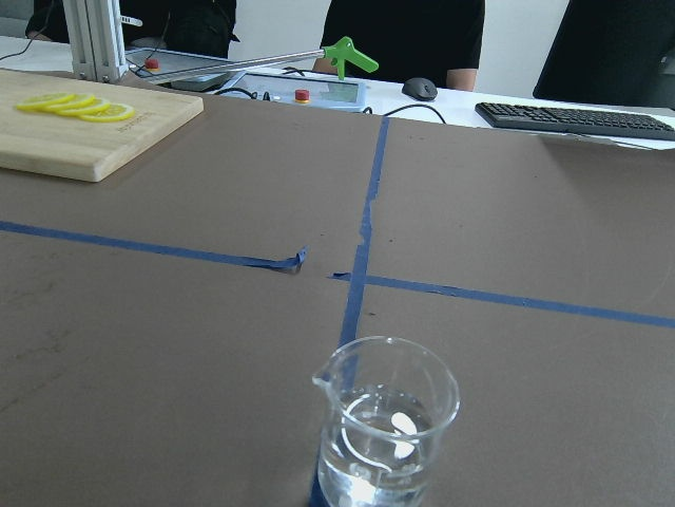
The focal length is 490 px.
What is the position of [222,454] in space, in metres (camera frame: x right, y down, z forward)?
(-0.052, 0.089, 0.215)

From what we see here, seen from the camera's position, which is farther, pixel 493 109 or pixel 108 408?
pixel 493 109

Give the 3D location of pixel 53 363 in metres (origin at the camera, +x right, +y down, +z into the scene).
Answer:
(-0.147, 0.057, 0.250)

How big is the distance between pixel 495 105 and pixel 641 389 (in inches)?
38.02

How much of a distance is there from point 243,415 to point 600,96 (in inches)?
28.04

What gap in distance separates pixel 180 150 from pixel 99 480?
1.219 ft

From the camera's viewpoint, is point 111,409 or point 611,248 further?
point 611,248

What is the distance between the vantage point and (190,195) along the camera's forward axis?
16.68 inches

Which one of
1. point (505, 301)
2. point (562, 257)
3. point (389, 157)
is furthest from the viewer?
point (389, 157)

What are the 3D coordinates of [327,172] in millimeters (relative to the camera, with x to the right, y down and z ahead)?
(-11, -80, 495)

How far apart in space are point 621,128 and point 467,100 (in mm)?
353

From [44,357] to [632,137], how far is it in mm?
1184

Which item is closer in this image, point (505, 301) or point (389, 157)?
point (505, 301)

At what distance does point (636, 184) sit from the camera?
54.8 centimetres

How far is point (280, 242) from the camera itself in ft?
1.219

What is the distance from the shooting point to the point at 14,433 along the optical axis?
0.214m

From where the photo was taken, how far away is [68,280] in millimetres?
309

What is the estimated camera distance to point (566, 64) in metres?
0.674

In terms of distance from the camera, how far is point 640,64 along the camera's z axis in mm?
694

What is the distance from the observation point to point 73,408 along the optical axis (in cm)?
22.8

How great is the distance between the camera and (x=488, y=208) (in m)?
0.458

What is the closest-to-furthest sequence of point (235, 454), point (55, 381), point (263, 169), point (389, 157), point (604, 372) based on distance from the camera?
point (235, 454) < point (55, 381) < point (604, 372) < point (263, 169) < point (389, 157)

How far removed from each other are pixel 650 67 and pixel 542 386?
0.641 meters
